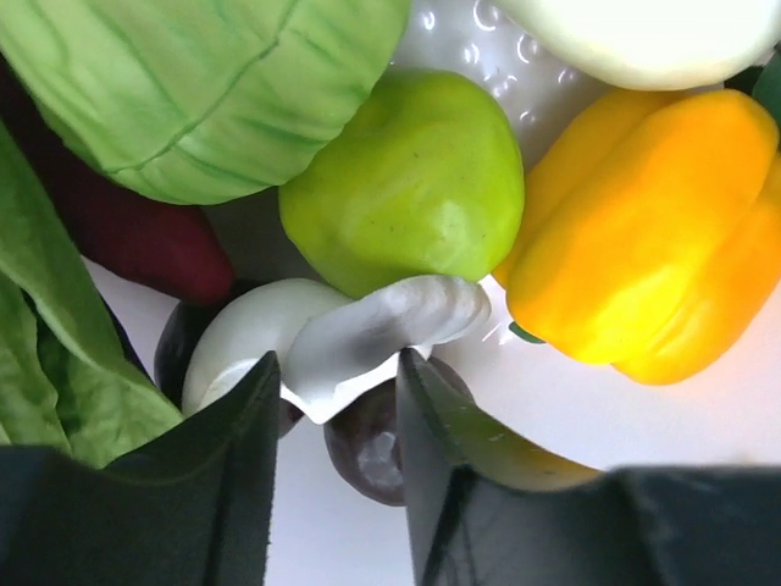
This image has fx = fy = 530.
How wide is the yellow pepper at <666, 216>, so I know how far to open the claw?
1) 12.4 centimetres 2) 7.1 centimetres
2)
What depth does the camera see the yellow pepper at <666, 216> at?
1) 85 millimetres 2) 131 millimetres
2)
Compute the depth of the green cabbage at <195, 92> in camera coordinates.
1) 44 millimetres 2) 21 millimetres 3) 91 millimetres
3)
